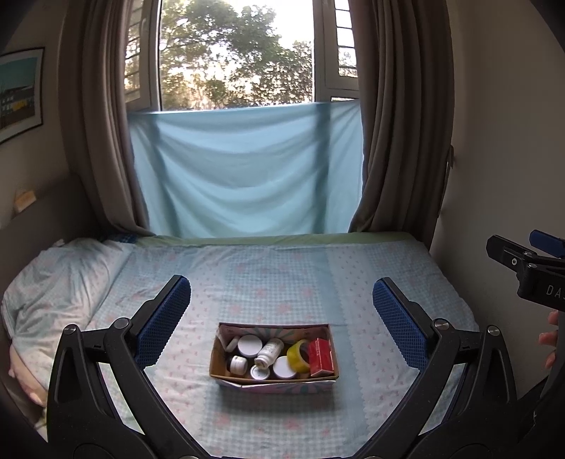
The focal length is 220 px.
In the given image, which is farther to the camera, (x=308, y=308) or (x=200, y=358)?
(x=308, y=308)

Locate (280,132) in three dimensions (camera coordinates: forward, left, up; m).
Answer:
(1.042, 0.014, 0.423)

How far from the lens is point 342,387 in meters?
0.448

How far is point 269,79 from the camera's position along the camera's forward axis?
3.150 feet

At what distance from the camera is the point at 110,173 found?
0.831 metres

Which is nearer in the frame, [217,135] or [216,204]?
[217,135]

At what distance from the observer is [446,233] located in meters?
0.924

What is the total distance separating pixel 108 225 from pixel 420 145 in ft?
5.746

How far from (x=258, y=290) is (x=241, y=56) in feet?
3.676

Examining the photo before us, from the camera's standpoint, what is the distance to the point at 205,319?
0.659 metres

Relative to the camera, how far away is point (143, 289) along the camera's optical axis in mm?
748

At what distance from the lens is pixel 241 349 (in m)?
0.519

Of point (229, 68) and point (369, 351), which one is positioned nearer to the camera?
point (369, 351)

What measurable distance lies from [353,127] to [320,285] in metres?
0.798

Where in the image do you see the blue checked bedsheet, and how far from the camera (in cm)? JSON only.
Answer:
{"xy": [275, 282], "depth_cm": 81.6}

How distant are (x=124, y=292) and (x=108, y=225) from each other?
507mm

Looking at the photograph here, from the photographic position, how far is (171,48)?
0.821m

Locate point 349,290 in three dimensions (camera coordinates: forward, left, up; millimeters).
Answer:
(760, -252, -281)
